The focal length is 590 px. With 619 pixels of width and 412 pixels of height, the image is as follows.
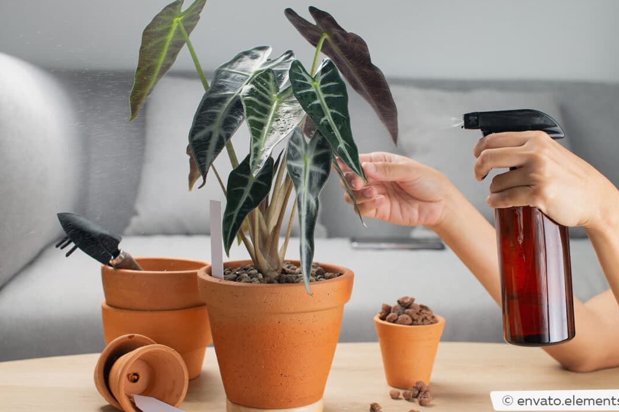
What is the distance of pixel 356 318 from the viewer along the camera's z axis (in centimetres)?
133

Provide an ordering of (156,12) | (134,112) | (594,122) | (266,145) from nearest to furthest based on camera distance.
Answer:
(266,145)
(134,112)
(156,12)
(594,122)

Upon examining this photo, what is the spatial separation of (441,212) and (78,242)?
0.49 meters

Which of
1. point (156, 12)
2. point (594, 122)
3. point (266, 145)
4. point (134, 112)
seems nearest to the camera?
point (266, 145)

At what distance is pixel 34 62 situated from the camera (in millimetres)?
1203

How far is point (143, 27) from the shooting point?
1194mm

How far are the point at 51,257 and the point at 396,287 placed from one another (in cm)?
76

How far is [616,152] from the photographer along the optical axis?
160cm

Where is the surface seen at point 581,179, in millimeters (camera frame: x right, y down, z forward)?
(295, -29, 637)

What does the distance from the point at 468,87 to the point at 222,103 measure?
3.31ft

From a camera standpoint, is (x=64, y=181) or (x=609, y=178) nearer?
(x=64, y=181)

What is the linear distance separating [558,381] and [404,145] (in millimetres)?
900

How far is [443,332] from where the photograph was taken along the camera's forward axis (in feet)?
4.45

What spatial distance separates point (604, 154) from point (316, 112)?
4.32 feet

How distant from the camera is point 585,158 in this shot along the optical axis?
5.14ft

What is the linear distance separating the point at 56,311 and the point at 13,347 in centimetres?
11

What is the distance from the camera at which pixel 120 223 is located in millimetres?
1259

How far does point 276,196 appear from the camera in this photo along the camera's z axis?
0.65 metres

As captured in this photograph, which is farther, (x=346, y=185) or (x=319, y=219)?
(x=319, y=219)

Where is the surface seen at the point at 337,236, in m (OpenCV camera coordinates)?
(0.07, 0.07, 1.41)

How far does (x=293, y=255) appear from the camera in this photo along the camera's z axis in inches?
61.6

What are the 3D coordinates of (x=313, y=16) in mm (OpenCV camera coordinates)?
(5, -221, 693)

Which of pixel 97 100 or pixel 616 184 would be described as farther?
pixel 616 184
